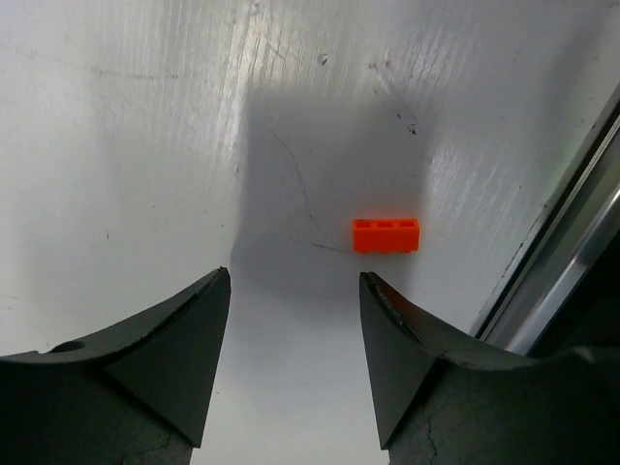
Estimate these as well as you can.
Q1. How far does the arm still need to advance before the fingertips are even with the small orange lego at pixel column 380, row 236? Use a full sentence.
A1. The axial distance from the jaws to the small orange lego at pixel column 380, row 236 is 0.3 inches.

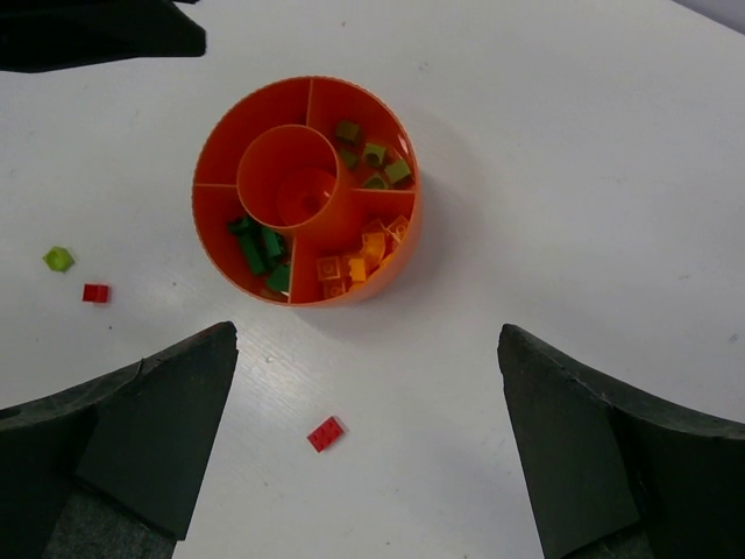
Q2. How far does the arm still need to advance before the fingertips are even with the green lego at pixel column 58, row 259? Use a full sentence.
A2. The axial distance from the jaws to the green lego at pixel column 58, row 259 is 7.5 inches.

